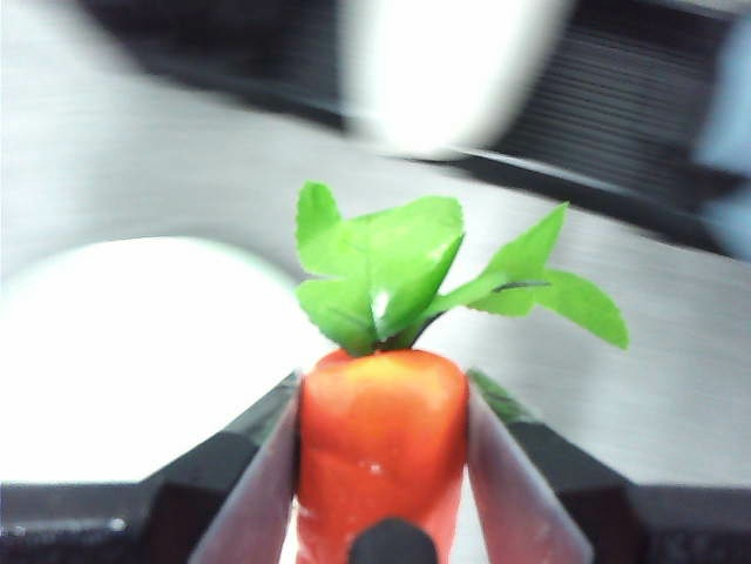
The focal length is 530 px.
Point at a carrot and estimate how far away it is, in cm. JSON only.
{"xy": [381, 414], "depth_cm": 10.7}
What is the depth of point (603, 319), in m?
0.135
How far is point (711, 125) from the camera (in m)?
0.232
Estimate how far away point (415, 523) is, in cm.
10.5
